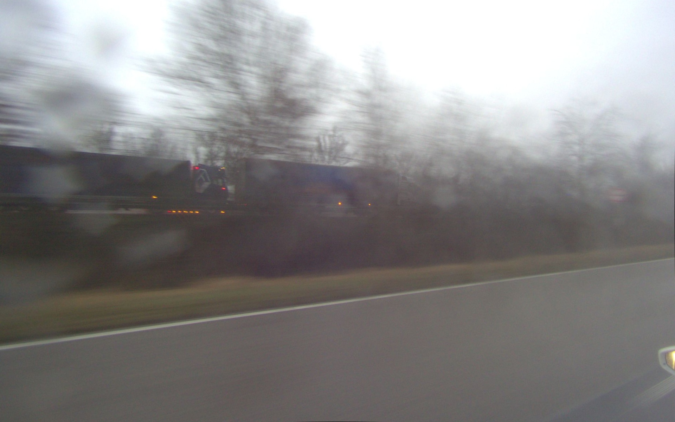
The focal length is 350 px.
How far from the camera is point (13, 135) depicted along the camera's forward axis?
7653 mm

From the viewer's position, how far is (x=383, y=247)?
11785 mm

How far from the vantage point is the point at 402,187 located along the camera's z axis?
41.1ft

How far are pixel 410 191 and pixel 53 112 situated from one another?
10.8 meters

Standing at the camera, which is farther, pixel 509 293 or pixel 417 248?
pixel 417 248

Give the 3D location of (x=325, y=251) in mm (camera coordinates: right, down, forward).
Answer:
(-556, 1345, 12887)

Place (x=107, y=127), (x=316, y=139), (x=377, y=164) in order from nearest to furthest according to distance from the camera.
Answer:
(x=107, y=127)
(x=316, y=139)
(x=377, y=164)

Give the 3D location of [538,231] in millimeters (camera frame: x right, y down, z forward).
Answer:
(10131, 864, 17670)

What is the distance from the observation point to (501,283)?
25.0 ft

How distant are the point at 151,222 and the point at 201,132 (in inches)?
162

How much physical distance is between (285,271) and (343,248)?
2.75 meters

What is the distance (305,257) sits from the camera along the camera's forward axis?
1245 centimetres

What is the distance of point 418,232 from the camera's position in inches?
505

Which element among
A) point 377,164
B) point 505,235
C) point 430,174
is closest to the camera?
point 377,164

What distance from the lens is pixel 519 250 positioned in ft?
51.5

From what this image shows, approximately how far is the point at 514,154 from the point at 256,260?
1320cm

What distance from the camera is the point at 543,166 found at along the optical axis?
1735 centimetres

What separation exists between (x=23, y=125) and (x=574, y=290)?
525 inches

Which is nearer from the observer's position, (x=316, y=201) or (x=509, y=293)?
(x=509, y=293)

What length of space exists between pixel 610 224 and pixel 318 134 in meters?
19.5

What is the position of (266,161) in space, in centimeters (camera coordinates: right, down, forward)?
(-218, -149, 1025)

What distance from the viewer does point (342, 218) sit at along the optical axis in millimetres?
13126

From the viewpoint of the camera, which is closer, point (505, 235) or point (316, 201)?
point (316, 201)
